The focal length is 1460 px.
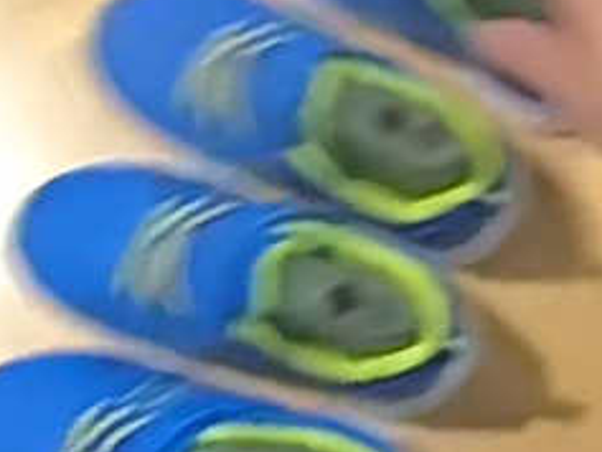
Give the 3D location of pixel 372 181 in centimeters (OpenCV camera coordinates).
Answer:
(2.7, -1.7, 56.2)

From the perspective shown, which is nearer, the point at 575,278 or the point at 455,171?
the point at 455,171

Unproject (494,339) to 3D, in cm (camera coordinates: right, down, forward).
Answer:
(8.0, 4.7, 60.0)

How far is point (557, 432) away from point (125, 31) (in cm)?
24.4

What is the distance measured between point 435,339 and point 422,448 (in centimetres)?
7.8

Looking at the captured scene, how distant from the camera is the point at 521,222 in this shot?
62.5cm

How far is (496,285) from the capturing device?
608mm

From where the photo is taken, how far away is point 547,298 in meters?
0.603

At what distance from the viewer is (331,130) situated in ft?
1.815

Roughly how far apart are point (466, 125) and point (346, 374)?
10.6cm

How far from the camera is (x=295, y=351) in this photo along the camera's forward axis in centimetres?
54.9

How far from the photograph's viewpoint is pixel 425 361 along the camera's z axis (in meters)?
0.542

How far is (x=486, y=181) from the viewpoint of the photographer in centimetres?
55.7

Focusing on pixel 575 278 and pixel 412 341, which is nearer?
pixel 412 341

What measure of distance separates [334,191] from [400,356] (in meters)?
0.071

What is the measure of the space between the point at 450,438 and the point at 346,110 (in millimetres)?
146

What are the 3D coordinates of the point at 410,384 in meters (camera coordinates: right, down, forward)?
(0.042, 0.060, 0.553)

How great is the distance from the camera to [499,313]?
60.4 centimetres

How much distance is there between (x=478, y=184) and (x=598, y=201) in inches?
3.25

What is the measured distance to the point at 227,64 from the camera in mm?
570
